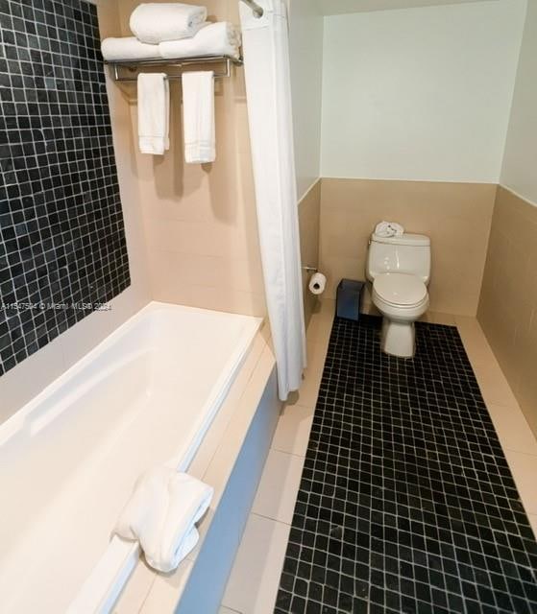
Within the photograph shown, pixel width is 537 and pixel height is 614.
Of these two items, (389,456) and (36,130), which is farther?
(389,456)

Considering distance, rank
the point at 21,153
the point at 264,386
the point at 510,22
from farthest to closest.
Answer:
the point at 510,22
the point at 264,386
the point at 21,153

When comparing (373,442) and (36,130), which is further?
(373,442)

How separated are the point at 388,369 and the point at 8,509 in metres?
1.95

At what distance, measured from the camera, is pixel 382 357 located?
256 centimetres

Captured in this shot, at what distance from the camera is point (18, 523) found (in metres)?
1.39

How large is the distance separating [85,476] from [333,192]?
2281 millimetres

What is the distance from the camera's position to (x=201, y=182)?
191cm

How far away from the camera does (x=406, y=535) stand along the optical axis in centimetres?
151

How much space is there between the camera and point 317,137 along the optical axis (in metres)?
2.63

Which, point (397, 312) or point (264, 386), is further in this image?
point (397, 312)

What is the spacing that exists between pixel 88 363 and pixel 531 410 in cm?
206

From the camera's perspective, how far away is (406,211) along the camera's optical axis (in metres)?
2.77

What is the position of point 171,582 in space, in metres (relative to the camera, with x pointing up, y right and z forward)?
(-0.66, -0.23, 0.97)

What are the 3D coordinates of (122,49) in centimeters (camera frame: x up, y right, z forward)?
(100, -57, 157)

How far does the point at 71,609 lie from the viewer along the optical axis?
0.89 meters

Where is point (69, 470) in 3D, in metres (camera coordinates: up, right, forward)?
(-0.65, -0.79, 1.60)

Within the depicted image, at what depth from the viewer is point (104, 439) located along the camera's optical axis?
176 centimetres

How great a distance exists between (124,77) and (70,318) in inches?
41.9

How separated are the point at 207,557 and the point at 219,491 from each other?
173mm

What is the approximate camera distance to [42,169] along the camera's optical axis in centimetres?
145

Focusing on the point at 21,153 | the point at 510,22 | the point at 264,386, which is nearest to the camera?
the point at 21,153

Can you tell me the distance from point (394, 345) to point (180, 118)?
1.78 meters
